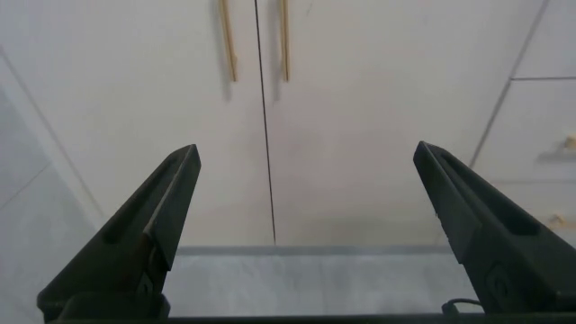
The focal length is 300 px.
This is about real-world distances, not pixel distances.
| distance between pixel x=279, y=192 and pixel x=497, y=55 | 44.6 cm. |
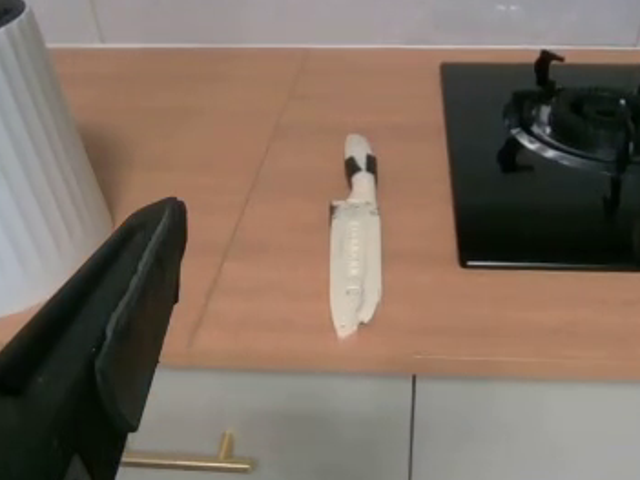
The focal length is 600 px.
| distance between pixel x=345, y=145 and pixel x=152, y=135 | 21.4 cm. |
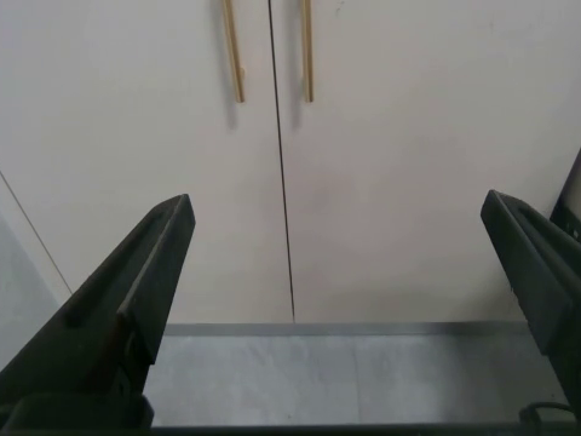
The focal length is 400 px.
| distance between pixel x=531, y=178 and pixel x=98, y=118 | 58.1 cm. |
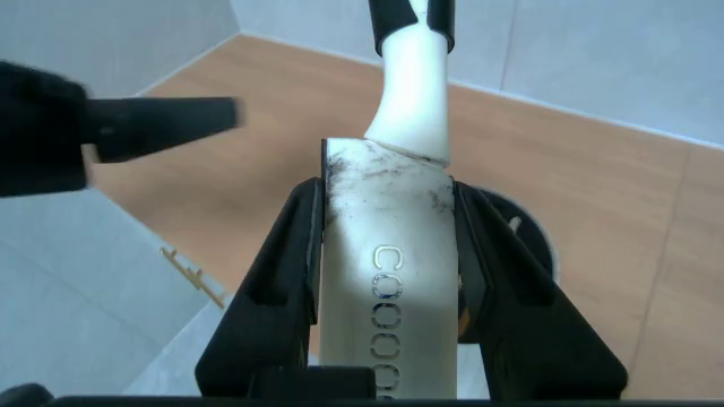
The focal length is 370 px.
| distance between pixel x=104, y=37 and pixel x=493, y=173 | 87.4 cm. |
